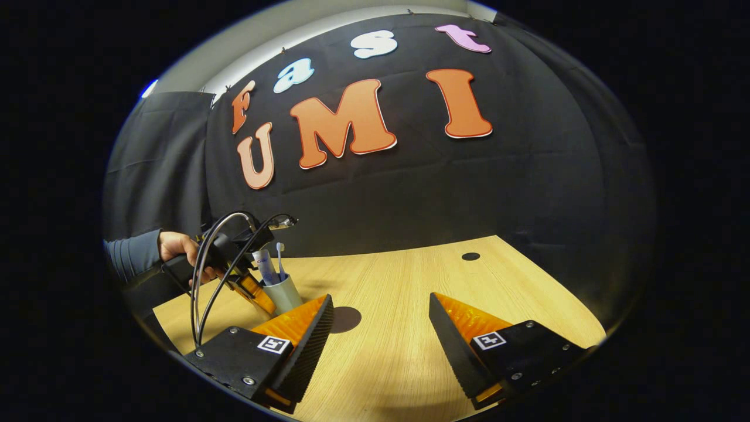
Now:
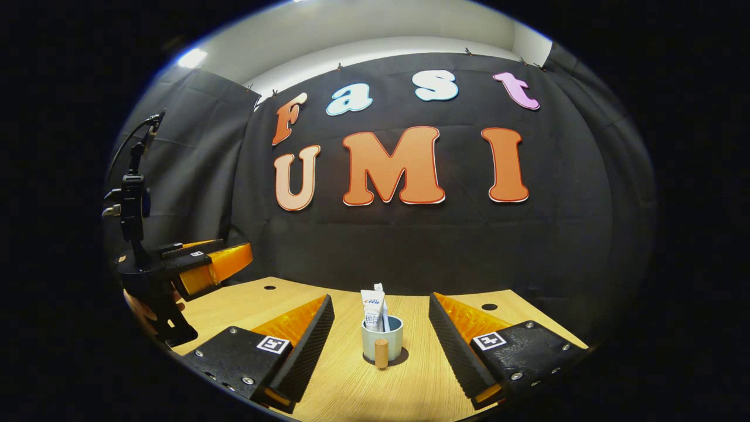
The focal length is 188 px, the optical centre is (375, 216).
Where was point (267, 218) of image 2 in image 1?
[242, 201]
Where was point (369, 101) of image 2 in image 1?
[311, 71]
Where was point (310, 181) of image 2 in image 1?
[269, 156]
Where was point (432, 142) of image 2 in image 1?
[374, 92]
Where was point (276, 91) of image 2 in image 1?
[229, 86]
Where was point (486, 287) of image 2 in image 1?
[467, 233]
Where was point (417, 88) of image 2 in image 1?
[356, 49]
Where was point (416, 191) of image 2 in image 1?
[366, 140]
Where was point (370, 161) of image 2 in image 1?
[317, 123]
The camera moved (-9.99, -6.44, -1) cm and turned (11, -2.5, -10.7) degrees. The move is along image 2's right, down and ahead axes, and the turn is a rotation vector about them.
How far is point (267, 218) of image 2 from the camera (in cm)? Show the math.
Match in image 1: (242, 201)
Lens distortion: too large to triangulate
Depth: about 89.0 cm
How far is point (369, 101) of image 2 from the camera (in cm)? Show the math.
Match in image 1: (311, 71)
Lens distortion: too large to triangulate
Depth: about 68.5 cm
